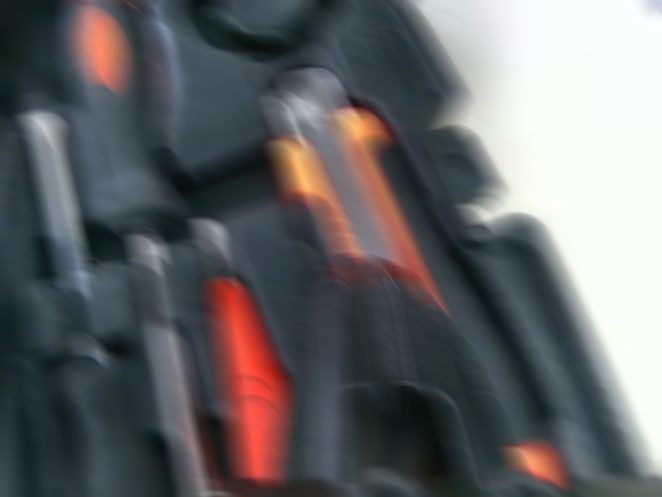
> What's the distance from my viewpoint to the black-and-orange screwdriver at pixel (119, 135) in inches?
4.8 inches.
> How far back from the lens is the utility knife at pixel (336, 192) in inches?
4.5 inches.
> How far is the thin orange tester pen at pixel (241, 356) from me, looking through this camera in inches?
4.1 inches.
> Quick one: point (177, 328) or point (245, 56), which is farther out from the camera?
Point (245, 56).
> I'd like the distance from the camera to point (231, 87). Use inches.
5.0 inches.
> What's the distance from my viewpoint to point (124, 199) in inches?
4.6 inches.
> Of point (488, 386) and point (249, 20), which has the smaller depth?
Point (488, 386).
